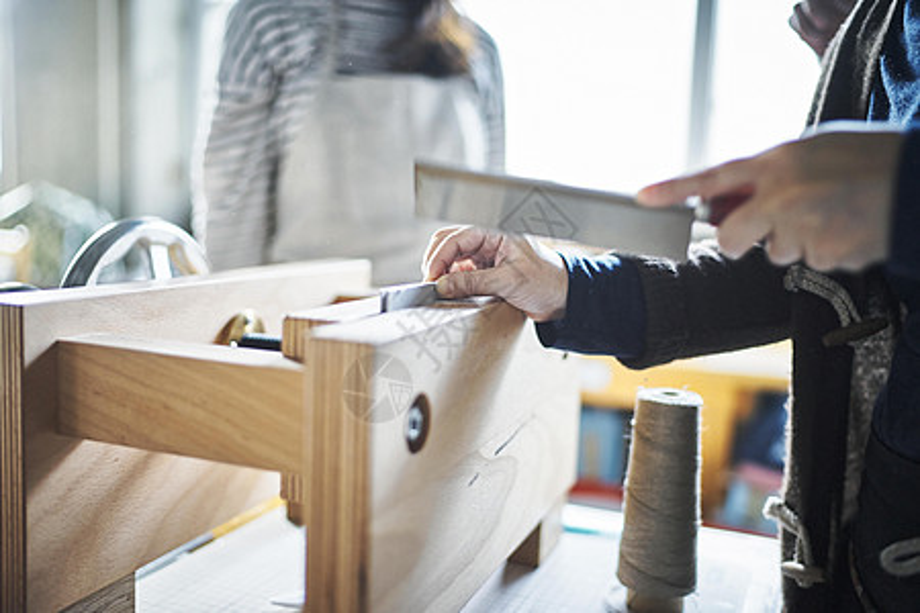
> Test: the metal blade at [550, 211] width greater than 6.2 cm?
no
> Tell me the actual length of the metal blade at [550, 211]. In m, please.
Roughly 0.183 m at its longest.
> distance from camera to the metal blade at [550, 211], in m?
0.833 m, roughly.
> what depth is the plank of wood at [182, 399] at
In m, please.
I'd say 0.859 m.
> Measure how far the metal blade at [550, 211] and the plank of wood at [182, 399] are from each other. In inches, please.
The distance is about 10.9 in.
